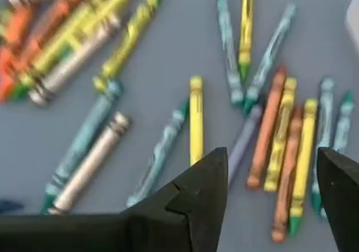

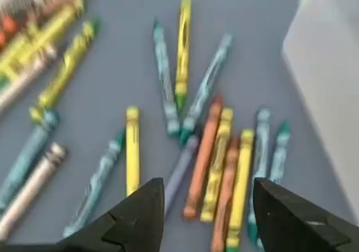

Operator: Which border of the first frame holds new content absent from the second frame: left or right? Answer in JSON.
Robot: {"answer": "left"}
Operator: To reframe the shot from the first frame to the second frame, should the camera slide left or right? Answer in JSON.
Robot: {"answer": "right"}
